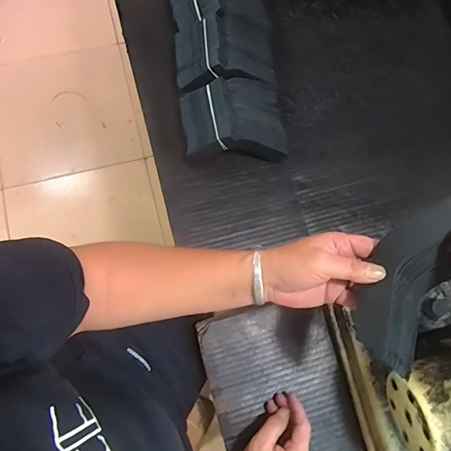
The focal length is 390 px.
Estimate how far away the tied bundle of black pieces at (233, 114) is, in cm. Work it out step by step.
Endpoints: (181, 122), (281, 122)
Real span ≈ 15.1 cm
Apparent span = 281 - 181 = 100 px
Distance = focal length × real span / apparent span = 390 × 15.1 / 100 = 58.9 cm
